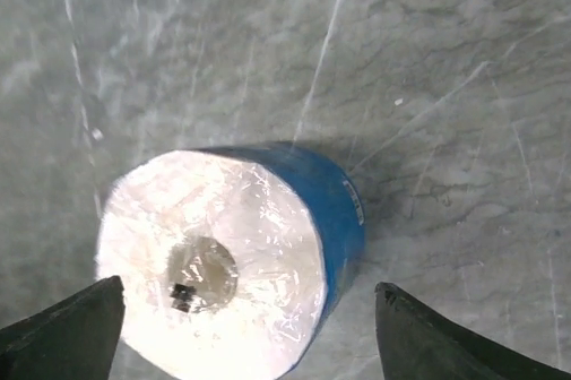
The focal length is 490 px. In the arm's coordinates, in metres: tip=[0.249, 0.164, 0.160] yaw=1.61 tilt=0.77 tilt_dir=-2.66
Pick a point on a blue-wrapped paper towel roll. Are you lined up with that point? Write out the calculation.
Blue-wrapped paper towel roll: pixel (233, 230)
Where the gripper would land if lowered vertically: (298, 254)
Offset right in the image ~ -0.028 m
Offset up in the image ~ 0.008 m
Image right, in the arm's axes = (cos(yaw), sin(yaw)) = (cos(1.61), sin(1.61)) = (-0.039, 0.999)
Image up, in the arm's axes = (-sin(yaw), cos(yaw)) = (-0.999, -0.039)
Move = offset right * image right + offset up * image up = -0.028 * (-0.039, 0.999) + 0.008 * (-0.999, -0.039) = (-0.007, -0.028) m
Target = tip + move = (0.249, 0.164) + (-0.007, -0.028) = (0.242, 0.136) m
Length of the move = sqrt((-0.007)**2 + (-0.028)**2) = 0.029 m
Lined up (within 0.02 m)? 0.029 >= 0.02, so no
